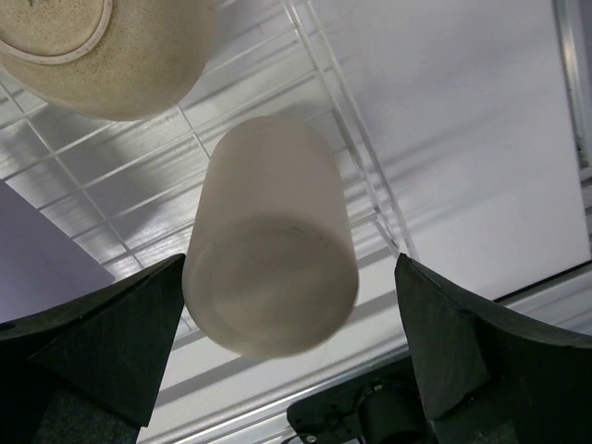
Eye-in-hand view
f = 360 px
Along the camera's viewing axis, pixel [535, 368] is 60 mm out.
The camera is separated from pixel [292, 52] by 256 mm.
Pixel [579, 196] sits 316 mm from the camera.
